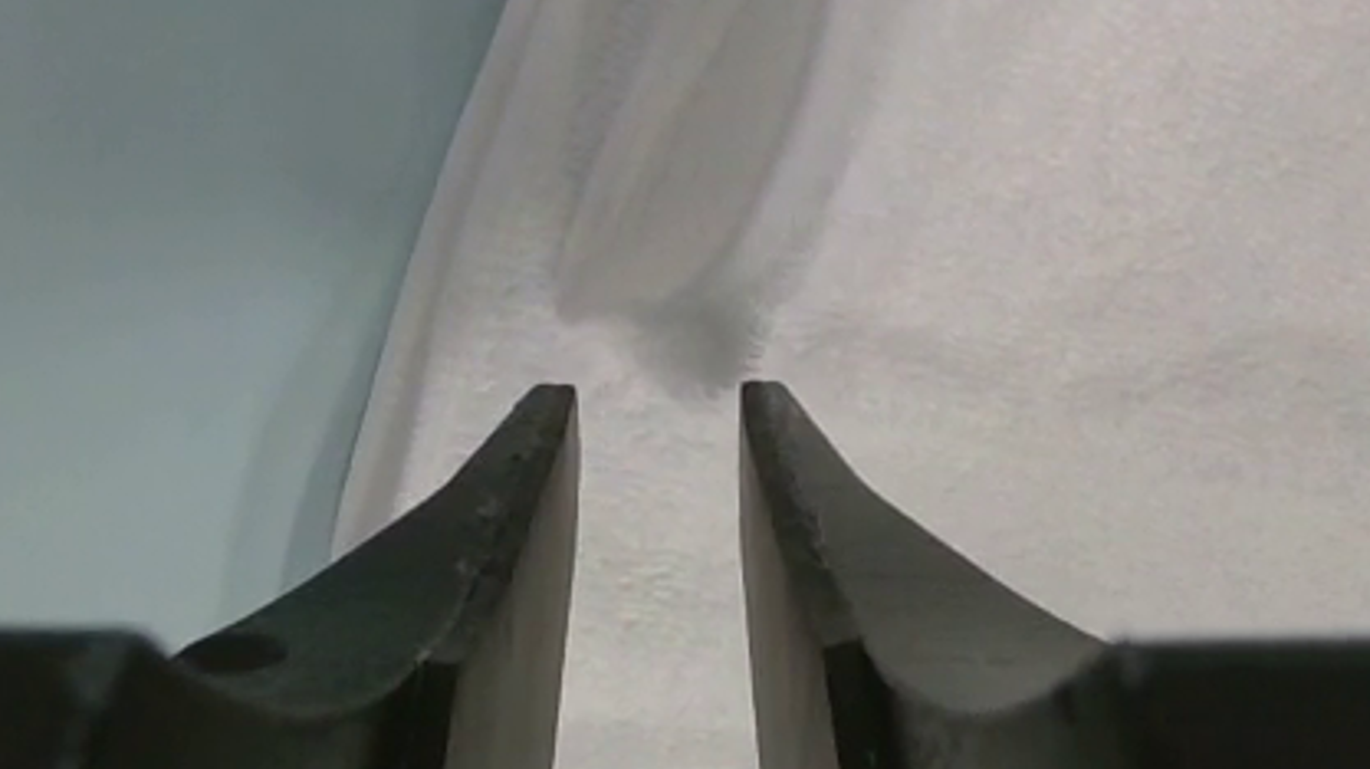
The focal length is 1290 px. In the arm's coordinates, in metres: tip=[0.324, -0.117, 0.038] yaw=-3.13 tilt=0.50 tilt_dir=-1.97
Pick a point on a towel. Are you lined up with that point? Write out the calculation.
Towel: at (1184, 57)
Where the gripper would land: (613, 326)
Gap right in the image ~ 0.073 m
Gap up in the image ~ 0.033 m
Image right, in the arm's axes = (cos(yaw), sin(yaw)) = (cos(-3.13), sin(-3.13)) = (-1.000, -0.012)
Image up, in the arm's axes = (-sin(yaw), cos(yaw)) = (0.012, -1.000)
Move = gap right * image right + gap up * image up = 0.073 * (-1.000, -0.012) + 0.033 * (0.012, -1.000) = (-0.073, -0.034) m
Goal = tip + move = (0.324, -0.117) + (-0.073, -0.034) = (0.251, -0.151) m
Length of the move = sqrt((-0.073)**2 + (-0.034)**2) = 0.081 m
Lined up (within 0.02 m)? 0.081 >= 0.02, so no
